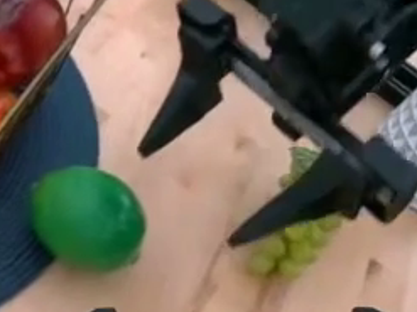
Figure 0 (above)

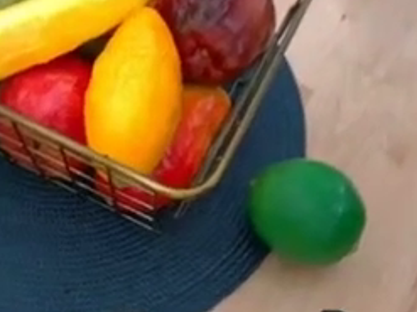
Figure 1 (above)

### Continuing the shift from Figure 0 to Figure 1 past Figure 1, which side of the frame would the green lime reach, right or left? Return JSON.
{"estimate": "right"}

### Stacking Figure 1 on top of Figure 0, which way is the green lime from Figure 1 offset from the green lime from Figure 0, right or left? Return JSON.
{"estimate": "right"}

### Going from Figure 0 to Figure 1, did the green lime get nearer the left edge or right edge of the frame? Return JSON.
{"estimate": "right edge"}

